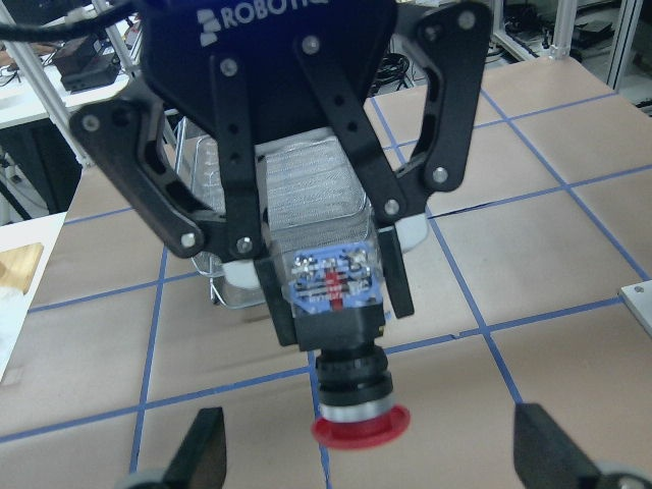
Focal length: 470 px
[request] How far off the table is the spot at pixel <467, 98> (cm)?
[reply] Its height is 45.9 centimetres.
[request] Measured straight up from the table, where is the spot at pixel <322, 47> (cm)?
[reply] It's 48.6 centimetres up.
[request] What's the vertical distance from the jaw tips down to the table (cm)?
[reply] The tips are 40.5 centimetres up.
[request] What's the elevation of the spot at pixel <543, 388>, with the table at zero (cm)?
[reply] It's 0.0 centimetres up.
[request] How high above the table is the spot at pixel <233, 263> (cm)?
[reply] It's 40.7 centimetres up.
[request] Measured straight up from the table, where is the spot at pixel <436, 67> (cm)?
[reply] Its height is 47.2 centimetres.
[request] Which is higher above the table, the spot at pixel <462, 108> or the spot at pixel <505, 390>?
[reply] The spot at pixel <462, 108> is higher.
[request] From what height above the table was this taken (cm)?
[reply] It's 56.1 centimetres up.
